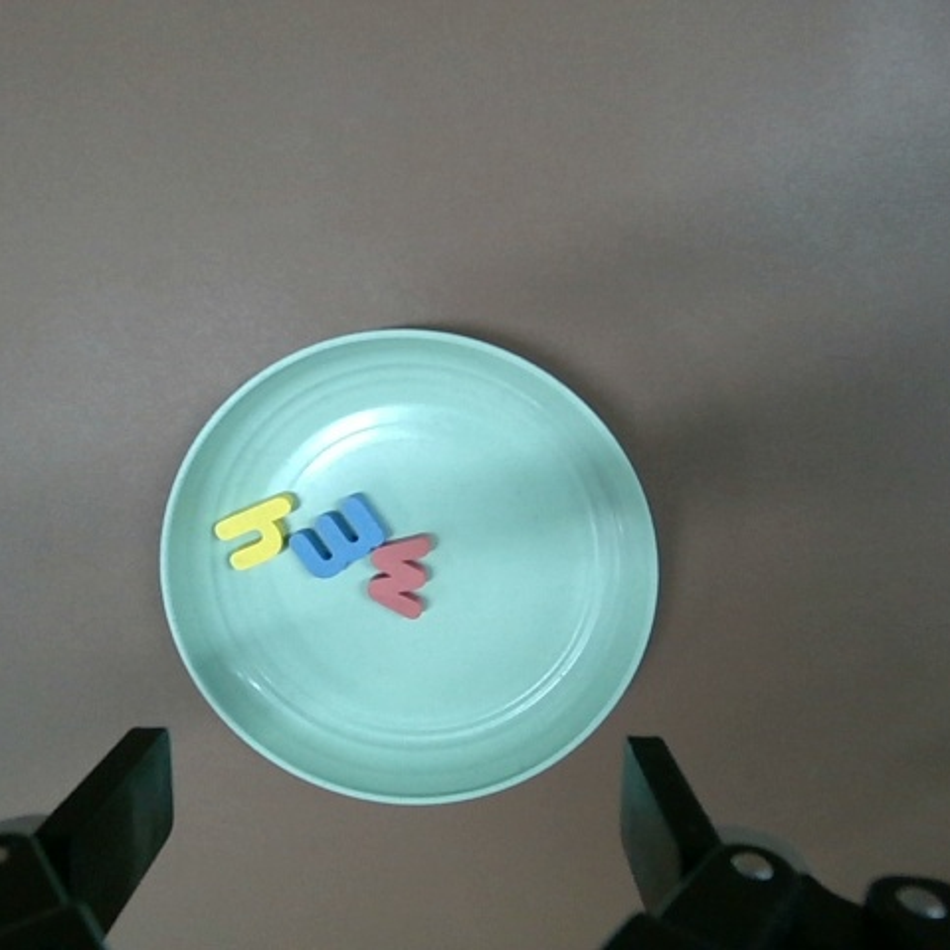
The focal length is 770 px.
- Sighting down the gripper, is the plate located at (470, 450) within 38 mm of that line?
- No.
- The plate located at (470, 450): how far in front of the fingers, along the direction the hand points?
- Still 6.2 in.
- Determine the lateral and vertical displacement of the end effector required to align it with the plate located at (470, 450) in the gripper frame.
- It's 0.8 in right and 2.5 in up.
